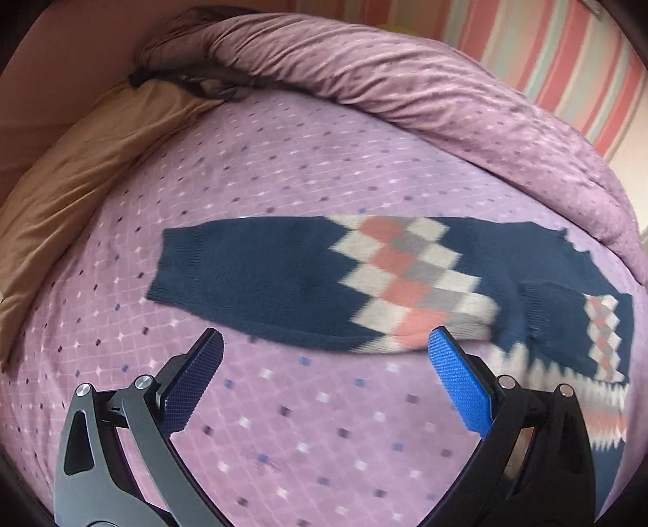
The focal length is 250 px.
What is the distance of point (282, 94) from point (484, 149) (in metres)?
0.455

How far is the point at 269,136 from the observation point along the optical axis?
38.2 centimetres

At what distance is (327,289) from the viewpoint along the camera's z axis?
241 mm

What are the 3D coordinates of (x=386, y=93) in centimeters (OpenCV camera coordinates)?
(11.9, -31.2, 38.5)

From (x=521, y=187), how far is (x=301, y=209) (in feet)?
1.545

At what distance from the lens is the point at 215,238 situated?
25.9 cm

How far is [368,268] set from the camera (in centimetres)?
25.7

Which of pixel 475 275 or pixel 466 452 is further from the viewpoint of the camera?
pixel 475 275

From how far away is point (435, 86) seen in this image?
36.4 cm

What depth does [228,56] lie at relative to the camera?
15.92 inches

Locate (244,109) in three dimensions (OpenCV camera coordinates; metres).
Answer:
(-0.164, -0.311, 0.432)

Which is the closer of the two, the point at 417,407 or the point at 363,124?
the point at 417,407

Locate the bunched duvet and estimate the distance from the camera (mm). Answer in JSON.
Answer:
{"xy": [405, 89], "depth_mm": 373}

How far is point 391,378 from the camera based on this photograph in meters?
0.205

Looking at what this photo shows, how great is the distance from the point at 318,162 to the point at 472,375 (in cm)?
34.4

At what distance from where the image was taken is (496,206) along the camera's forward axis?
14.09 inches

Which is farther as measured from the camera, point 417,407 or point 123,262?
point 123,262

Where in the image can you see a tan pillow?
(81, 170)

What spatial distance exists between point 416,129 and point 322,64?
228mm

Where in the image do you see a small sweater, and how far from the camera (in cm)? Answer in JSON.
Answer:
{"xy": [284, 280], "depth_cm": 24.1}

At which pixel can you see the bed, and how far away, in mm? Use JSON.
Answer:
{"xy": [324, 426], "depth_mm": 176}
